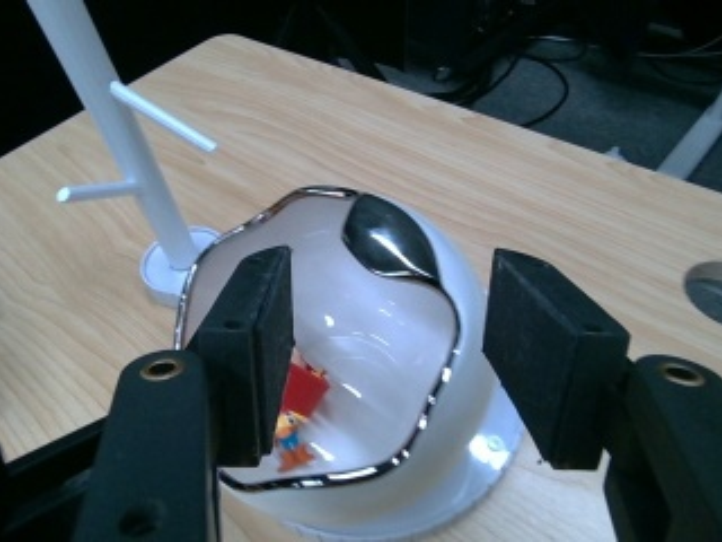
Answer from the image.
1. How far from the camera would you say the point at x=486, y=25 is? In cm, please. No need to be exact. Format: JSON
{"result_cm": 146}
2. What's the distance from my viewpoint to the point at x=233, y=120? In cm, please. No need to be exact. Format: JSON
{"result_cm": 44}
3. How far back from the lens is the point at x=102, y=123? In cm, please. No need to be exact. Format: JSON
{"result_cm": 23}
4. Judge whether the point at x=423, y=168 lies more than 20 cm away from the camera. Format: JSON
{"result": true}
